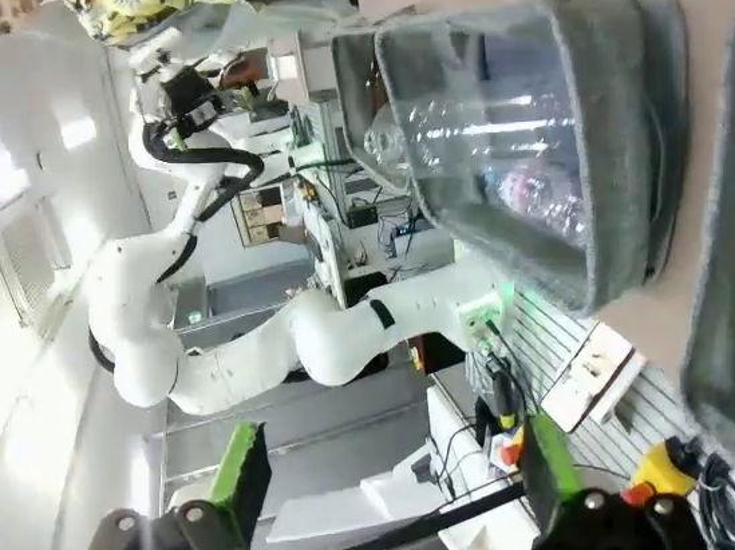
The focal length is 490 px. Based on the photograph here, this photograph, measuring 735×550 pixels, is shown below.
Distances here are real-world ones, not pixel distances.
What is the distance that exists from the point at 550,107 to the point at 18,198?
120.30 inches

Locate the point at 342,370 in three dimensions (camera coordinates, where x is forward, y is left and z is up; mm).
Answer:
(803, 43, -160)

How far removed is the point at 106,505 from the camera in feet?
8.355

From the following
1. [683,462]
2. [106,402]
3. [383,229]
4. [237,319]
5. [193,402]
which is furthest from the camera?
[237,319]

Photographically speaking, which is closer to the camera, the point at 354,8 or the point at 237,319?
the point at 354,8

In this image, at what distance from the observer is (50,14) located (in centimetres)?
286.2

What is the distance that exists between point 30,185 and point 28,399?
4.510 ft

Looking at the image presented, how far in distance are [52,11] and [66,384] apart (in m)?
2.917

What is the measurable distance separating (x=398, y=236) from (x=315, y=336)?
70.06 inches

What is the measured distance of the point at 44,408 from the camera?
2228mm

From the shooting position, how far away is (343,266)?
2.301 m

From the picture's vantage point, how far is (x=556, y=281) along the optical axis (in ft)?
1.175

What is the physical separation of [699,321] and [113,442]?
357.3 centimetres

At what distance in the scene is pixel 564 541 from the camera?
80 millimetres

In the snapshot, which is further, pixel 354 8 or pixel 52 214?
pixel 52 214

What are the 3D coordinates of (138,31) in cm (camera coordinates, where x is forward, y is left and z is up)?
(92.9, 53.0, 56.3)

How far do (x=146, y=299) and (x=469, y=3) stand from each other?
63.8cm

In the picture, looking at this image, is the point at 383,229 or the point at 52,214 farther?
the point at 52,214

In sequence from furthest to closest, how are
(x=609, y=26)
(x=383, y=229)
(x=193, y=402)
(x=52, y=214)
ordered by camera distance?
(x=52, y=214), (x=383, y=229), (x=193, y=402), (x=609, y=26)

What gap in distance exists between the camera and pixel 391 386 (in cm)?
406.5

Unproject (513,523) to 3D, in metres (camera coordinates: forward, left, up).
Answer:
(0.841, -0.288, -0.495)

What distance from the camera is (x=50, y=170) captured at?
2.872 meters

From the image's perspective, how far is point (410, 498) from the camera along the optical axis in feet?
3.575
